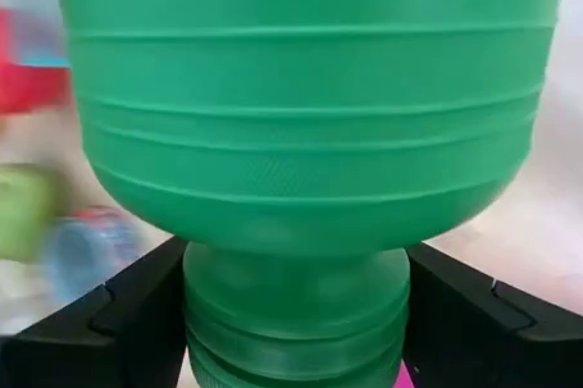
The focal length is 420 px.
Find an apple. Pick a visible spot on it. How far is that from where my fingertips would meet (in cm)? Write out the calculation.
Where the fingertips would meet: at (295, 255), depth ≈ 10.9 cm
Apple: at (10, 199), depth ≈ 32.0 cm
Ahead = object depth - fingertip depth = 32.0 - 10.9 = 21.1 cm
Right of the fingertips ≈ -19.9 cm
Down from the fingertips ≈ -0.7 cm
Total distance = sqrt(ahead^2 + right^2 + down^2) = sqrt(21.1^2 + (-19.9)^2 + (-0.7)^2) = 29.0 cm
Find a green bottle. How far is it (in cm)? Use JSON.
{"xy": [310, 86], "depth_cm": 4.8}
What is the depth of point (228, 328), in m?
0.074
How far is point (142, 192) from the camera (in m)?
0.062
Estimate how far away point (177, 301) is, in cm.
8.4
